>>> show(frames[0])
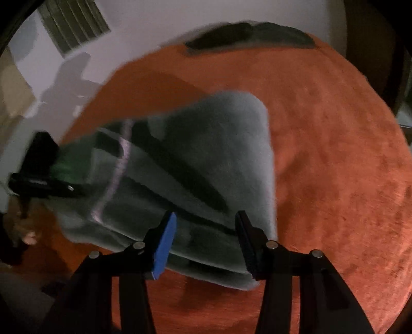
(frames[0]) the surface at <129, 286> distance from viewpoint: 0.050 metres
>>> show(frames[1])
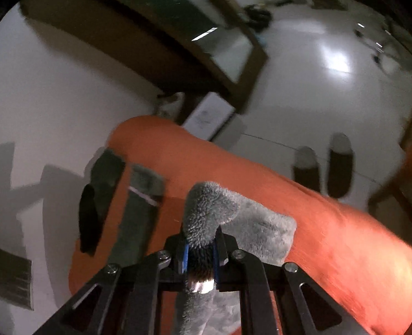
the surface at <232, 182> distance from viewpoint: 0.309 metres
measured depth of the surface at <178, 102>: 0.868 metres
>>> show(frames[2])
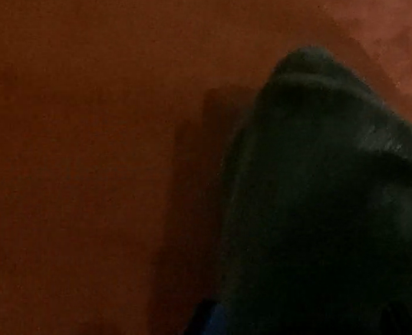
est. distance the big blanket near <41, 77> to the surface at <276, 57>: 0.158 metres
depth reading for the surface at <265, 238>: 0.147 metres
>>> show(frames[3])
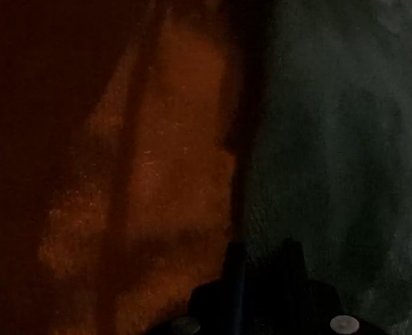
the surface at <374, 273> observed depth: 0.110 metres
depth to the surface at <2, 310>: 0.092 metres
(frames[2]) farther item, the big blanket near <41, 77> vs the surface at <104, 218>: the big blanket near <41, 77>
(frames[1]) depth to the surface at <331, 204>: 0.204 metres
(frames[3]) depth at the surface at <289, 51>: 0.134 metres
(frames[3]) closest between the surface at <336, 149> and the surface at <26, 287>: the surface at <26, 287>
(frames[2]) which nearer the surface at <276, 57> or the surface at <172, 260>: the surface at <172, 260>
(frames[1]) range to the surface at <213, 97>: 0.794 metres
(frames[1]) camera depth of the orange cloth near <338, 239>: 0.166 metres
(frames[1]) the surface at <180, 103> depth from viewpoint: 0.869 metres
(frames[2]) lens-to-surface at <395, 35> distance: 0.313 metres
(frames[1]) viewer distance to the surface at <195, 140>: 0.485 metres
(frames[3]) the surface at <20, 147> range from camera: 0.110 metres
